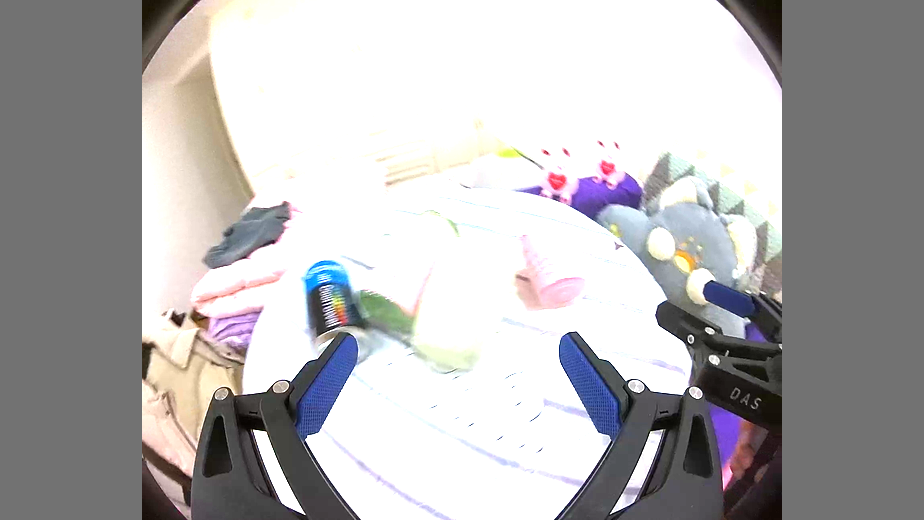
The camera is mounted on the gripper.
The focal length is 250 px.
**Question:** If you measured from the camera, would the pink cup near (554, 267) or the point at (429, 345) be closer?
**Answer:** the point at (429, 345)

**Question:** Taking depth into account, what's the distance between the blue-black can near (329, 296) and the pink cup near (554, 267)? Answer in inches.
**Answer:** approximately 8.7 inches

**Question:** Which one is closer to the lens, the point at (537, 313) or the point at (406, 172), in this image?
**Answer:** the point at (537, 313)

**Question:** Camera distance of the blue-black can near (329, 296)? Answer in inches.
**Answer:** approximately 8.7 inches

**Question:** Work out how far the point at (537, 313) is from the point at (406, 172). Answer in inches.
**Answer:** approximately 74.3 inches

